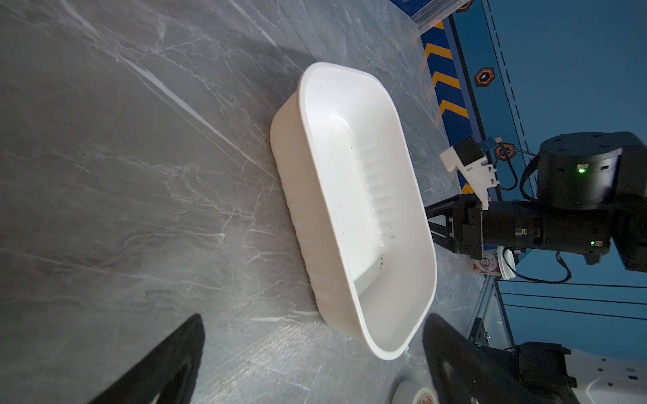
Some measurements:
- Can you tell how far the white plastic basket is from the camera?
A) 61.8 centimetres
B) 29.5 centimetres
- B
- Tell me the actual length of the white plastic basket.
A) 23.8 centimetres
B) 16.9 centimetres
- A
